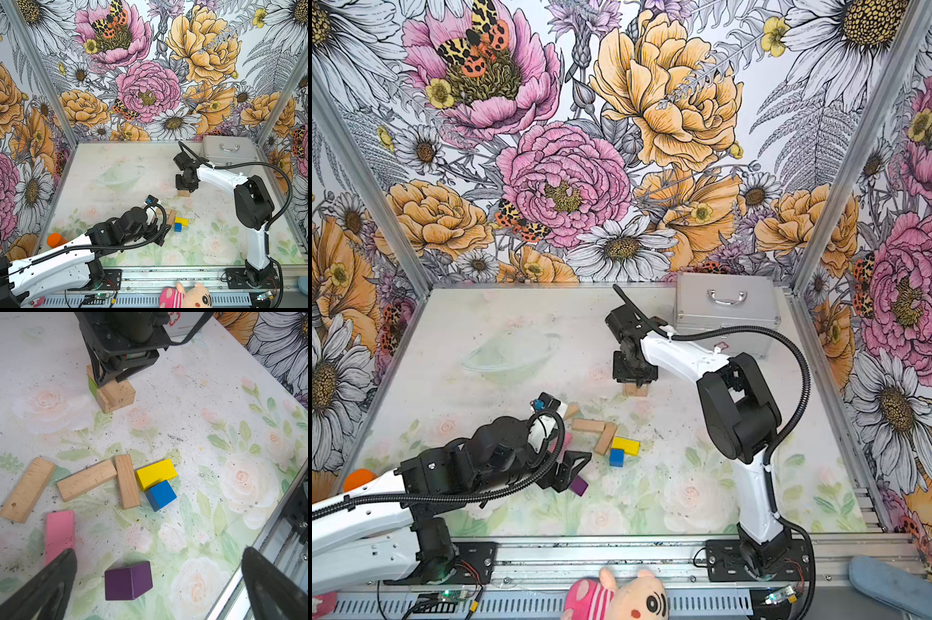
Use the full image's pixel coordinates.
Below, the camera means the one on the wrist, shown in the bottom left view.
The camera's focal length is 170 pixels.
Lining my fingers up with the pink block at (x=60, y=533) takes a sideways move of 12 centimeters to the left.
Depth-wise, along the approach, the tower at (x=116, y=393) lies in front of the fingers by 24 centimeters.
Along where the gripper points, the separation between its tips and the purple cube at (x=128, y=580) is 6 centimeters.
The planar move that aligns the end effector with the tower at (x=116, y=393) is 7 centimeters to the left and 5 centimeters up.
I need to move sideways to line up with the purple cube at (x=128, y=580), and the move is 3 centimeters to the left.
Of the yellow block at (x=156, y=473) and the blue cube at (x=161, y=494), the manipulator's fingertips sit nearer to the blue cube.
